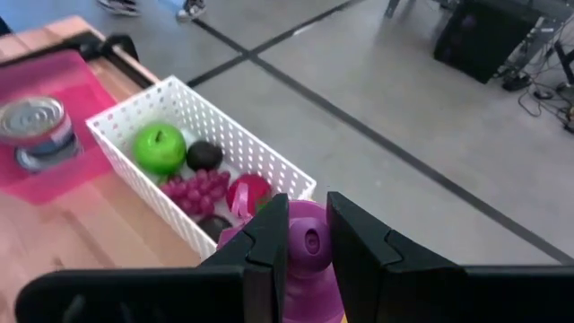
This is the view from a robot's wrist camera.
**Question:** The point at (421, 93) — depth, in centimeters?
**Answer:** In this image, the depth of the point at (421, 93) is roughly 208.3 centimeters.

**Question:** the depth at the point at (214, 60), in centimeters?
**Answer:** The point at (214, 60) has a depth from the camera of 204.3 centimeters.

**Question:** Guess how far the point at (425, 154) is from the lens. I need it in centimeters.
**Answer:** The point at (425, 154) is at a depth of 173.5 centimeters.

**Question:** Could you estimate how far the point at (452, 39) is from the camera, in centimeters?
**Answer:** The camera sees the point at (452, 39) at a depth of 222.2 centimeters.

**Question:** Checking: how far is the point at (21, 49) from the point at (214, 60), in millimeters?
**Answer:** The point at (21, 49) and the point at (214, 60) sit about 1495 millimeters from each other.

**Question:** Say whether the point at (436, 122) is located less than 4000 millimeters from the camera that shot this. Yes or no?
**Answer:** yes

